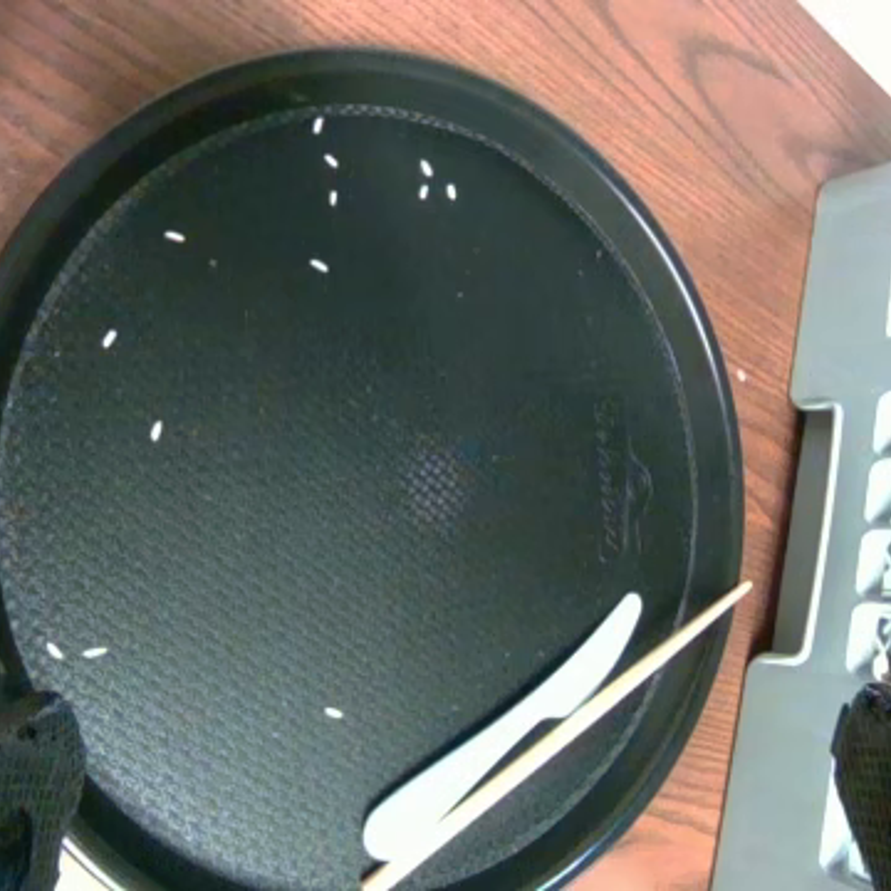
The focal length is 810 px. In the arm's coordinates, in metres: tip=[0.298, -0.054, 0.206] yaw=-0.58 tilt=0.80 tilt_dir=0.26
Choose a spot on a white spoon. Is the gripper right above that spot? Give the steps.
White spoon: at (431, 793)
Going straight down, the gripper lands at: (99, 599)
Offset right in the picture ≈ 0.128 m
Offset up in the picture ≈ -0.082 m
Picture right, in the arm's axes = (cos(yaw), sin(yaw)) = (cos(-0.58), sin(-0.58)) = (0.836, -0.548)
Picture up, in the arm's axes = (-sin(yaw), cos(yaw)) = (0.548, 0.836)
Move = offset right × picture right + offset up × picture up = 0.128 × (0.836, -0.548) + (-0.082) × (0.548, 0.836) = (0.062, -0.139) m
Target = tip + move = (0.298, -0.054) + (0.062, -0.139) = (0.360, -0.193) m
Length of the move = √(0.062² + (-0.139)²) = 0.152 m
Lined up (within 0.02 m)? 0.152 ≥ 0.02, so no
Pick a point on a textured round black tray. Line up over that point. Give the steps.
Textured round black tray: at (337, 436)
Going straight down, the gripper lands at: (99, 599)
Offset right in the picture ≈ 0.084 m
Offset up in the picture ≈ 0.061 m
Picture right, in the arm's axes = (cos(yaw), sin(yaw)) = (cos(-0.58), sin(-0.58)) = (0.836, -0.548)
Picture up, in the arm's axes = (-sin(yaw), cos(yaw)) = (0.548, 0.836)
Move = offset right × picture right + offset up × picture up = 0.084 × (0.836, -0.548) + 0.061 × (0.548, 0.836) = (0.104, 0.005) m
Target = tip + move = (0.298, -0.054) + (0.104, 0.005) = (0.402, -0.049) m
Length of the move = √(0.104² + 0.005²) = 0.104 m
Lined up before moving (within 0.02 m)? 0.104 ≥ 0.02, so no
